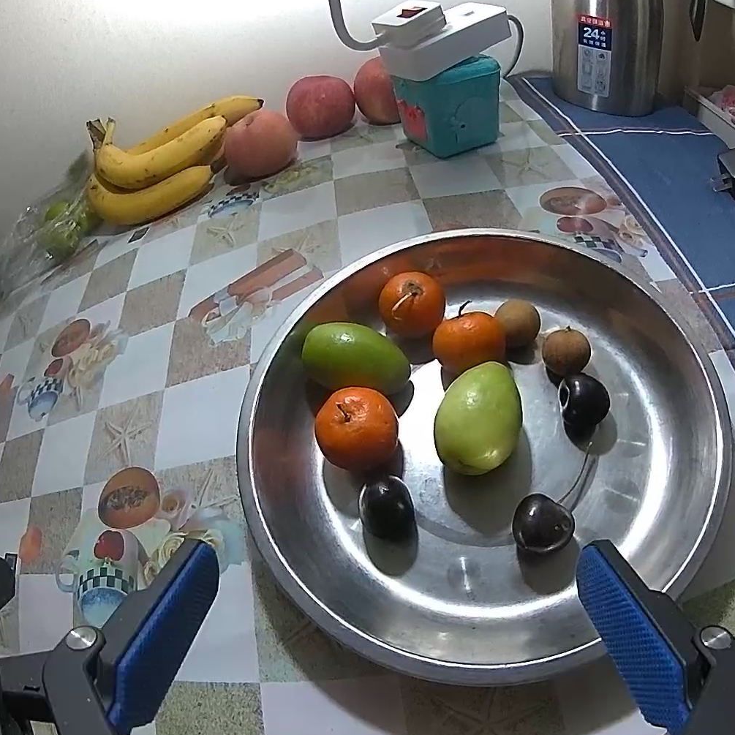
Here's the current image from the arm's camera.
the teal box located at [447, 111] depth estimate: 306 millimetres.
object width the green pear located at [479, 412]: 37 millimetres.
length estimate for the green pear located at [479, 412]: 54 millimetres.
